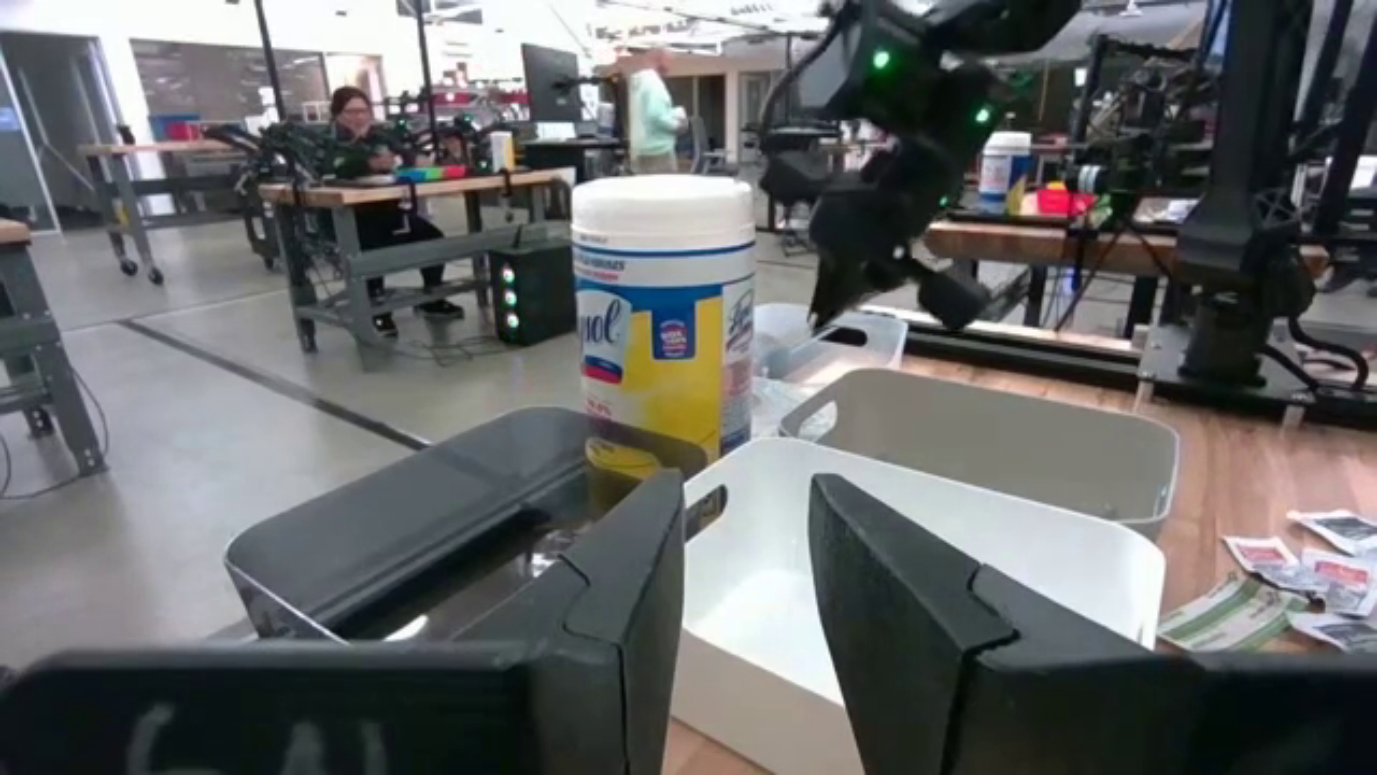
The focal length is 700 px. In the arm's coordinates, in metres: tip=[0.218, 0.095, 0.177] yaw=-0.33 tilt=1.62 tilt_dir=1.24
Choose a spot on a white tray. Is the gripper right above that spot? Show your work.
White tray: pixel (758, 696)
Spot straight below the gripper: below the image
Offset right in the image ≈ 0.015 m
Offset up in the image ≈ 0.118 m
Image right, in the arm's axes = (cos(yaw), sin(yaw)) = (cos(-0.33), sin(-0.33)) = (0.946, -0.324)
Image up, in the arm's axes = (-sin(yaw), cos(yaw)) = (0.324, 0.946)
Move = offset right * image right + offset up * image up = 0.015 * (0.946, -0.324) + 0.118 * (0.324, 0.946) = (0.052, 0.107) m
New position = tip + move = (0.218, 0.095) + (0.052, 0.107) = (0.270, 0.202) m
Distance to move = sqrt(0.052^2 + 0.107^2) = 0.119 m
Lined up (within 0.02 m)? 0.119 >= 0.02, so no
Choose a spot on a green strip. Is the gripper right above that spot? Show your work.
Green strip: pixel (1236, 601)
Spot straight below the gripper: below the image
Offset right in the image ≈ 0.281 m
Offset up in the image ≈ 0.222 m
Image right, in the arm's axes = (cos(yaw), sin(yaw)) = (cos(-0.33), sin(-0.33)) = (0.946, -0.324)
Image up, in the arm's axes = (-sin(yaw), cos(yaw)) = (0.324, 0.946)
Move = offset right * image right + offset up * image up = 0.281 * (0.946, -0.324) + 0.222 * (0.324, 0.946) = (0.338, 0.119) m
New position = tip + move = (0.218, 0.095) + (0.338, 0.119) = (0.556, 0.214) m
Distance to move = sqrt(0.338^2 + 0.119^2) = 0.358 m
Lined up (within 0.02 m)? 0.358 >= 0.02, so no
